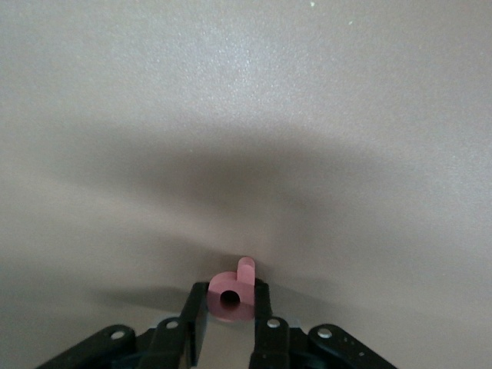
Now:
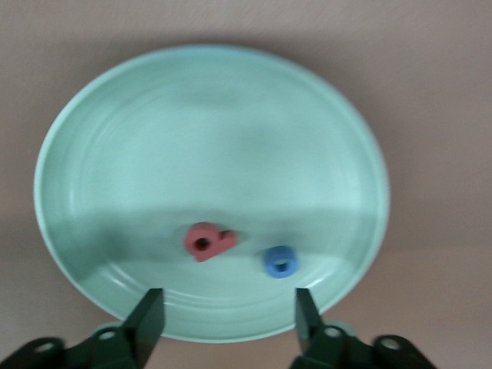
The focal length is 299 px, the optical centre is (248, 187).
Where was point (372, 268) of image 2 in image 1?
out of view
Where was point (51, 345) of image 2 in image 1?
on the gripper
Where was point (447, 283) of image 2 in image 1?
out of view
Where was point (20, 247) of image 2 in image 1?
out of view
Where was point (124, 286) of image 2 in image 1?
out of view
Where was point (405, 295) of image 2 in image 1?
out of view
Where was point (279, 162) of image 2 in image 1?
out of view
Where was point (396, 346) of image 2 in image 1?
on the gripper
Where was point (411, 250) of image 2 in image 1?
out of view
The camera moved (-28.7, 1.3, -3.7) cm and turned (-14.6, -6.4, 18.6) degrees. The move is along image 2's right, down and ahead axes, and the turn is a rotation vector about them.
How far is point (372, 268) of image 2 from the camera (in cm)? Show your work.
In image 1: out of view, so can't triangulate
Estimated depth ~ 22.6 cm
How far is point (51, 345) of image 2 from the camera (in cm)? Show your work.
In image 1: it moves with the camera, so can't triangulate
Estimated depth ~ 10.2 cm
